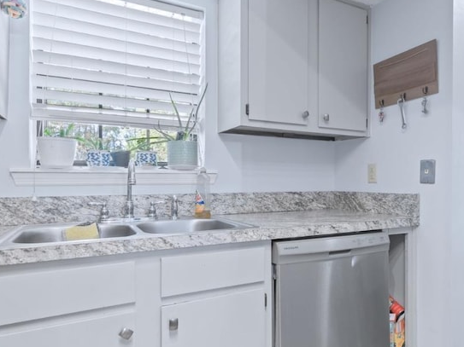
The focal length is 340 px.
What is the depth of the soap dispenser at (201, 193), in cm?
198.6
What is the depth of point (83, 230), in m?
1.47
